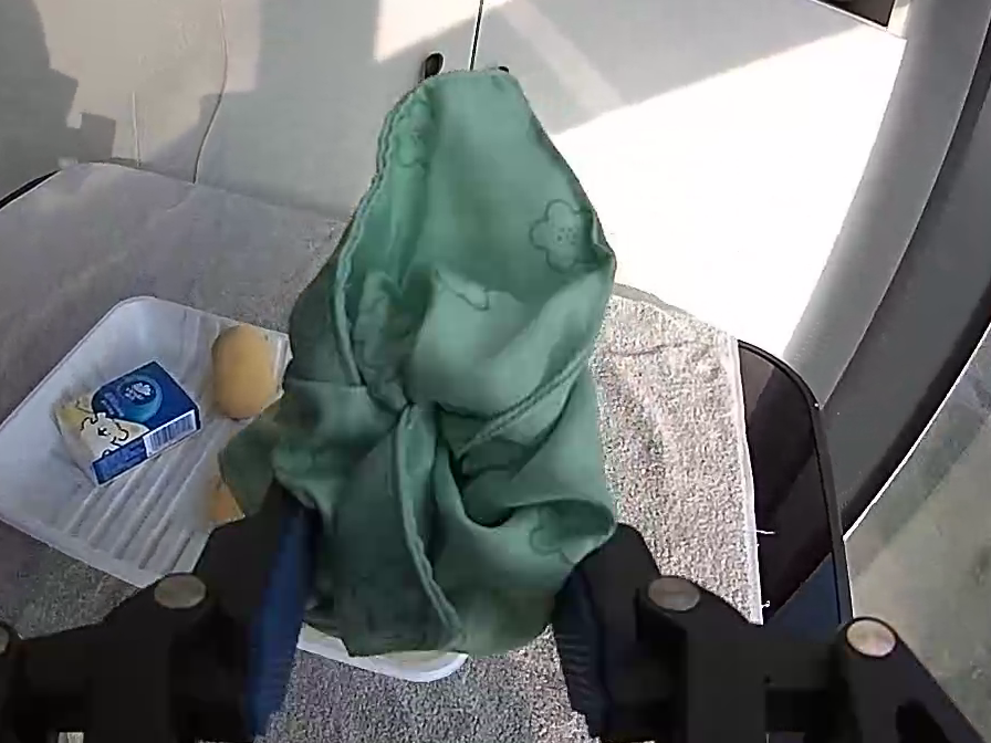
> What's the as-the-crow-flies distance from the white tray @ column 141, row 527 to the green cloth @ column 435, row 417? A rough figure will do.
about 294 mm
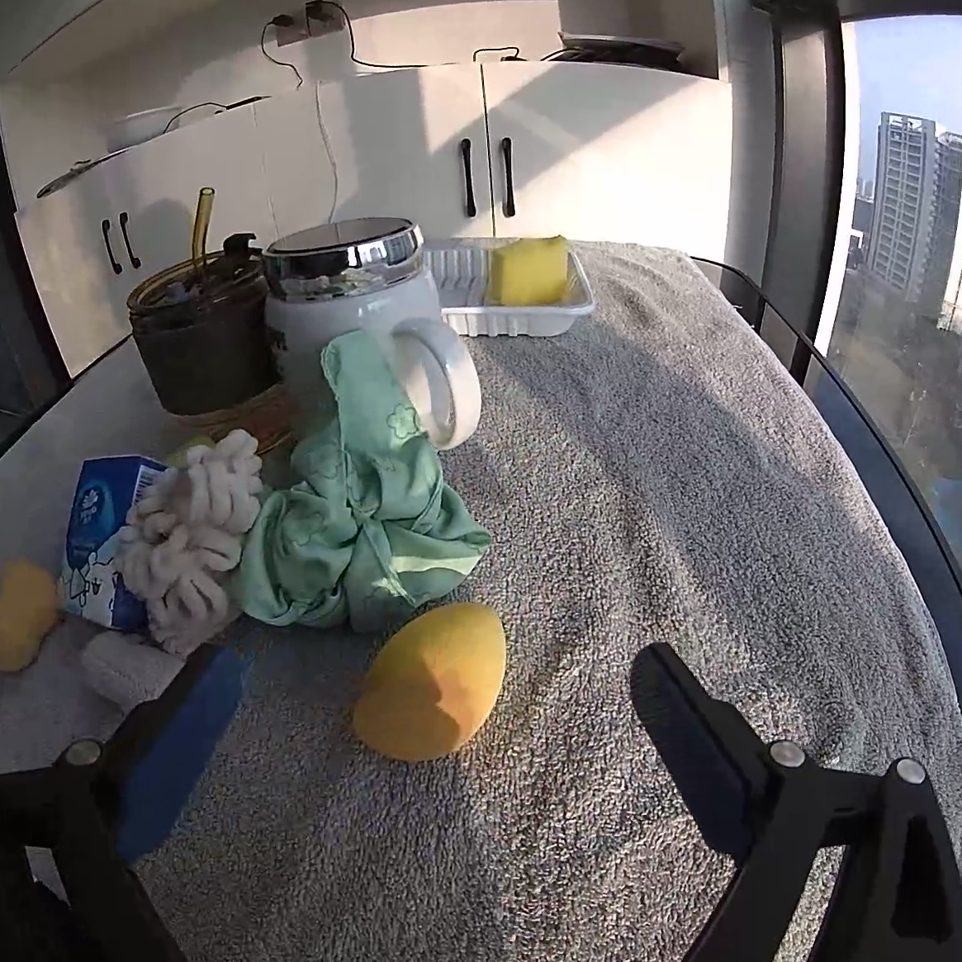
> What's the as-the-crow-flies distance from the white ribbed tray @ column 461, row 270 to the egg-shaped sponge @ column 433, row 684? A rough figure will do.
about 472 mm
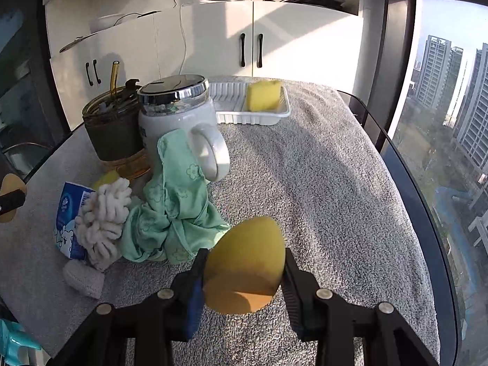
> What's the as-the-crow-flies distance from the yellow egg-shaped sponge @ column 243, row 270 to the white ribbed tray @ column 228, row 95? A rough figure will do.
about 482 mm
